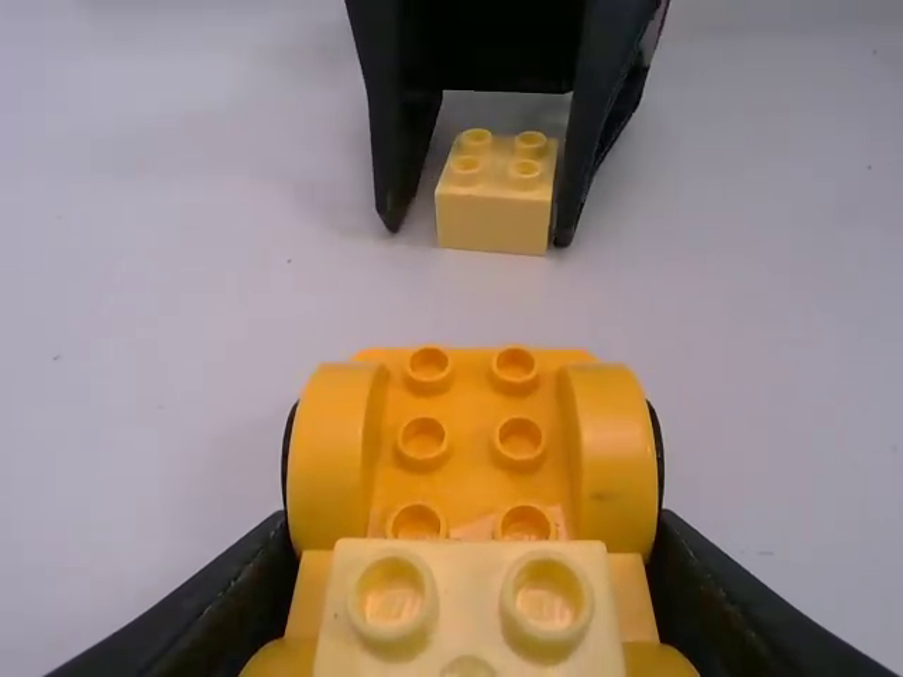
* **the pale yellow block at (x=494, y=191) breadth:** 3 cm
